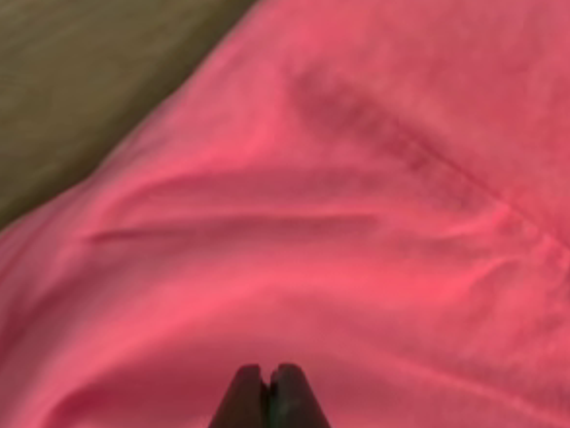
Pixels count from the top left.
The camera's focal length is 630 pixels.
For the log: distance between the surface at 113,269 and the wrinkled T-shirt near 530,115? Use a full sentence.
The real-world distance between the surface at 113,269 and the wrinkled T-shirt near 530,115 is approximately 0.127 m.
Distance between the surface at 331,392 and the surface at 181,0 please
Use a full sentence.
The surface at 331,392 and the surface at 181,0 sit about 0.123 m from each other.
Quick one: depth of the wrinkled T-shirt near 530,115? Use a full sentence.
The z-distance from the camera to the wrinkled T-shirt near 530,115 is 0.180 m.
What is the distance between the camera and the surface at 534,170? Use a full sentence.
From where the picture was taken, the surface at 534,170 is about 0.177 m away.
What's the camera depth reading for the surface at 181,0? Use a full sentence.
The distance from the camera to the surface at 181,0 is 0.191 m.
